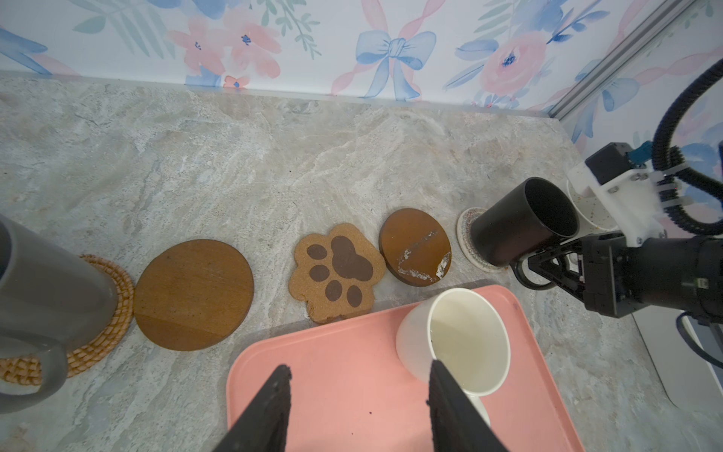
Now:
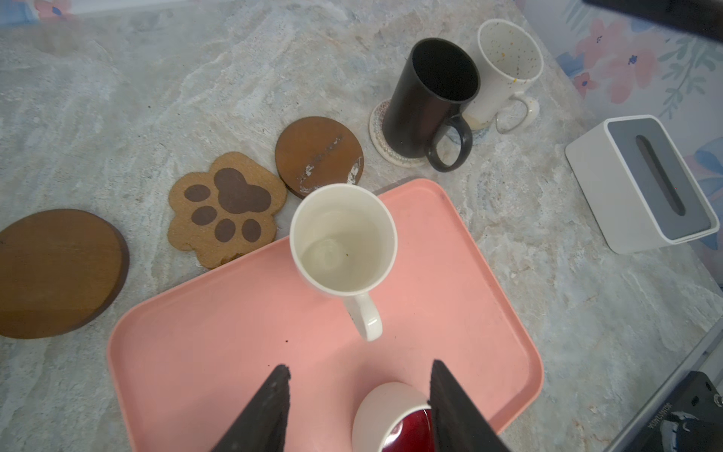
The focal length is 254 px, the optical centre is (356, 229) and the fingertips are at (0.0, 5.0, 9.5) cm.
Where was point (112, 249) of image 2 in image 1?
[246, 285]
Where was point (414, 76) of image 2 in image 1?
[524, 204]
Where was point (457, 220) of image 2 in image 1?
[529, 333]
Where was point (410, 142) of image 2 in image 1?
[491, 250]
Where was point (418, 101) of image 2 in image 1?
[519, 224]
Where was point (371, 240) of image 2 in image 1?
[470, 340]
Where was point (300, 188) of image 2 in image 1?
[398, 268]
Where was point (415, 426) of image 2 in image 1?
out of view
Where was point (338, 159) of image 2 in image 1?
[431, 250]
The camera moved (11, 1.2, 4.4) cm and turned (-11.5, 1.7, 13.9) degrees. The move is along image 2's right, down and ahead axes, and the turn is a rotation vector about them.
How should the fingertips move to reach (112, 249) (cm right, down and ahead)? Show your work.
In image 1: (246, 285)
Lens distortion: small
Without the rotation = (246, 285) rotated by (11.5, -1.7, -13.9) degrees = (251, 259)
Disparity in x = 251 - 112 = 139 px
Pixels from centre = 251 - 356 = -105 px
Depth = (focal length × move right - pixels from centre × move ahead) / disparity = (254 × 11 - (-105) × 4.4) / 139 = (2794 - (-462)) / 139 = 3256 / 139 = 23.4 cm
Right of the camera = (x - centre x) × depth / focal length = (112 - 356) × 23.4 / 254 = -22.5 cm
Down from the camera = (y - centre y) × depth / focal length = (249 - 229) × 23.4 / 254 = 1.8 cm
From the fingertips = (right, down, depth) - fingertips = (-22.5, 1.8, 23.4) - (0.0, 5.0, 9.5) = (-22.5, -3.2, 13.9) cm
Would the fingertips close on that exact spot? no
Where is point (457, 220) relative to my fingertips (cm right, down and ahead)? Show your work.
In image 1: (529, 333)
Lens distortion: small
Without the rotation = (529, 333) rotated by (11.5, -1.7, -13.9) degrees = (524, 236)
Disparity in x = 524 - 457 = 67 px
Pixels from centre = 524 - 356 = 168 px
Depth = (focal length × move right - pixels from centre × move ahead) / disparity = (254 × 11 - 168 × 4.4) / 67 = (2794 - 739.2) / 67 = 2054.8 / 67 = 30.7 cm
Right of the camera = (x - centre x) × depth / focal length = (457 - 356) × 30.7 / 254 = 12.2 cm
Down from the camera = (y - centre y) × depth / focal length = (220 - 229) × 30.7 / 254 = -1.1 cm
From the fingertips = (right, down, depth) - fingertips = (12.2, -1.1, 30.7) - (0.0, 5.0, 9.5) = (12.2, -6.1, 21.2) cm
Would the fingertips close on that exact spot? no
